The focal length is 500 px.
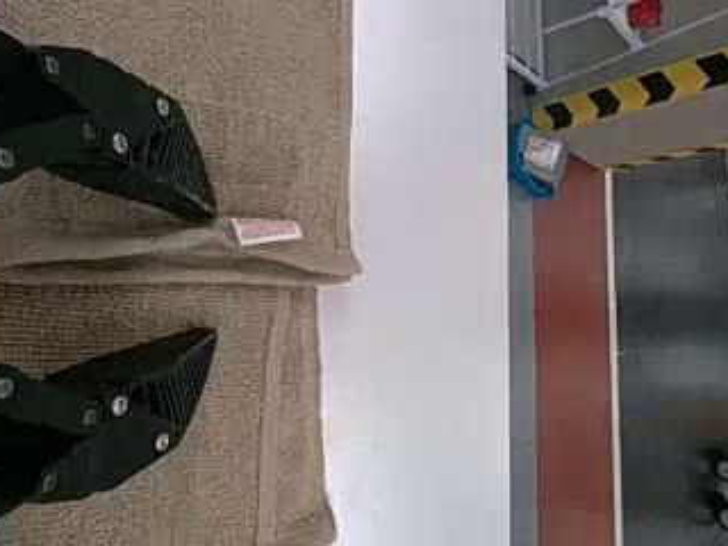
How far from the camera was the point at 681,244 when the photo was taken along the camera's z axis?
380.8 cm

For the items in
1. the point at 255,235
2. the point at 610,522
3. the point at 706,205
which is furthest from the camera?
the point at 706,205

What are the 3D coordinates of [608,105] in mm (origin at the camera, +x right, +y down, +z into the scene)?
(960, -657, 1885)

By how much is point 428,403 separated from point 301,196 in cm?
15.0

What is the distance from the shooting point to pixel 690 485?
3.571m

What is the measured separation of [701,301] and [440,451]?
4842 millimetres

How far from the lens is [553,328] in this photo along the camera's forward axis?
2163mm

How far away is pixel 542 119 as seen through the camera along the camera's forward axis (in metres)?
2.075

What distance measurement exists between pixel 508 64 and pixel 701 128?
0.899 metres

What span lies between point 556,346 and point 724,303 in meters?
3.950

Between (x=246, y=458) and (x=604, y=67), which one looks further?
(x=604, y=67)

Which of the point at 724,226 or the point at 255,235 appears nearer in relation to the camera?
the point at 255,235

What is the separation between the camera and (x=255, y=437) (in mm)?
224

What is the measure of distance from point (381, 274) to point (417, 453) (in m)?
0.111

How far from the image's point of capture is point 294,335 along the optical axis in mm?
239

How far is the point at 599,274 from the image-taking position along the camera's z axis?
257.6 cm

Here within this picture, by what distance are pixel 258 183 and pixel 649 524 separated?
3575 millimetres

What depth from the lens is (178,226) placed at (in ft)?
0.647

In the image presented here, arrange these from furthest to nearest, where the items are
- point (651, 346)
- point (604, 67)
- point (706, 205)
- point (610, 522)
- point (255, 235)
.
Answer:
point (706, 205)
point (651, 346)
point (610, 522)
point (604, 67)
point (255, 235)

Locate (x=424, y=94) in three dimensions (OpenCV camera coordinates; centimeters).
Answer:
(4.0, -11.7, 32.1)

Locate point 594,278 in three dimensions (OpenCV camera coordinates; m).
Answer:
(1.205, 0.029, 2.521)

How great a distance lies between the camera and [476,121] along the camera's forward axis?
1.181ft

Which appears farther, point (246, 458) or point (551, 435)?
point (551, 435)
